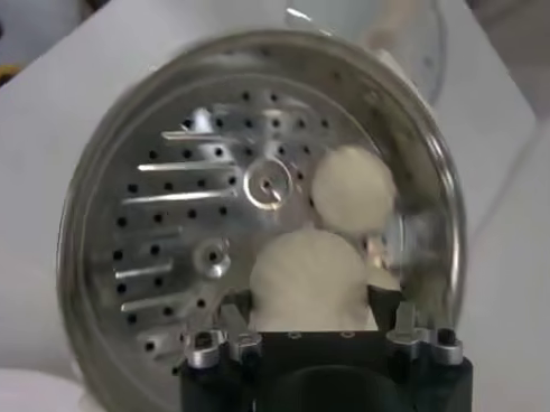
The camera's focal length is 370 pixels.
Query: How far from the camera would you say the point at (201,103) is (centimetres)? Round it.
Result: Around 29 centimeters.
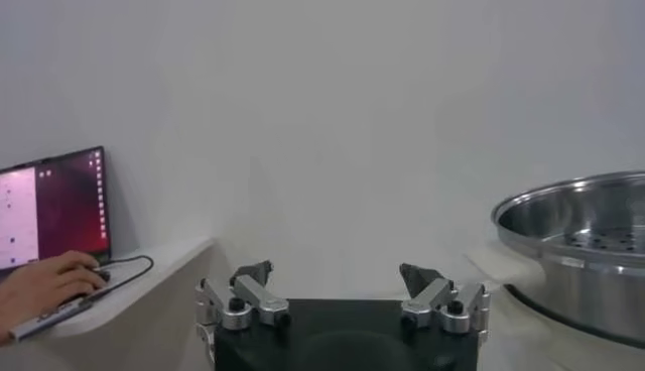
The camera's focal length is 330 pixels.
Query: How far from the camera would you say the point at (39,71) is (centimetres)? Round it.
Result: Around 76 centimeters.
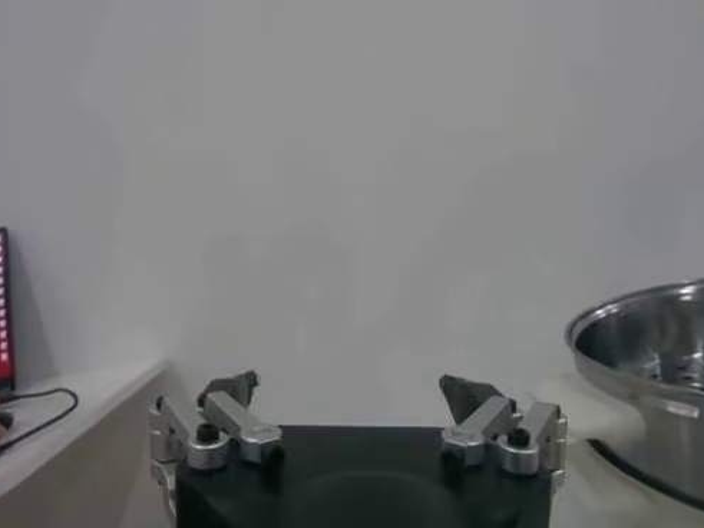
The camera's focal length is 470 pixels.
Query: How far from the camera would you say the point at (666,56) is (centimetres)? Round it.
Result: Around 62 centimeters.
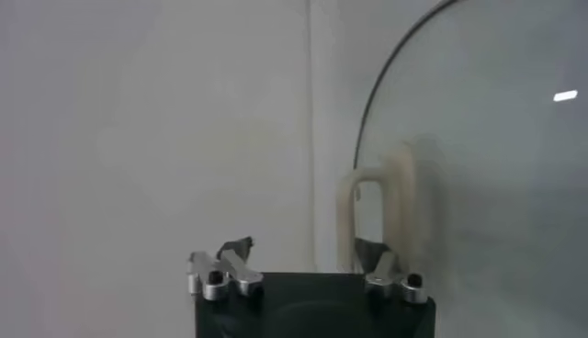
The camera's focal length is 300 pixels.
Query: How far from the camera would you say the point at (114,266) is (centimetres)? Round it.
Result: Around 50 centimeters.
